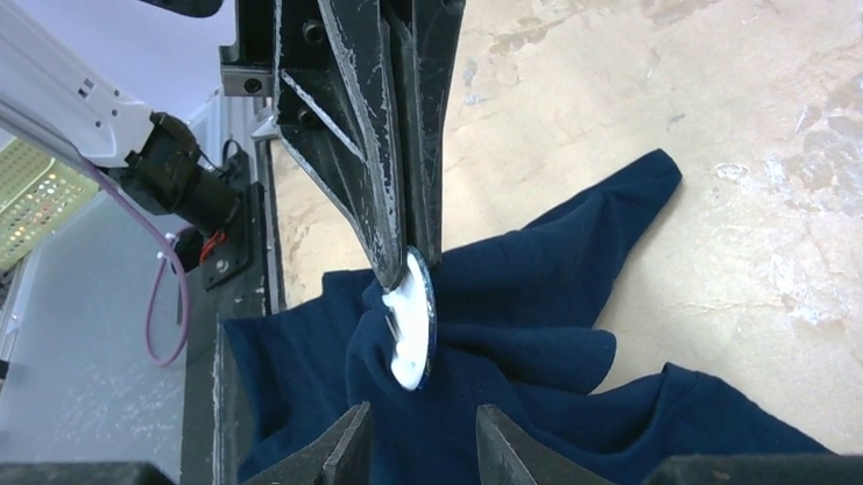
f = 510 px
<question>How far apart are the fingertips and the garment located at 523,284? (Unit: mm) Answer in JSON.</question>
<answer>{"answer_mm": 180}</answer>
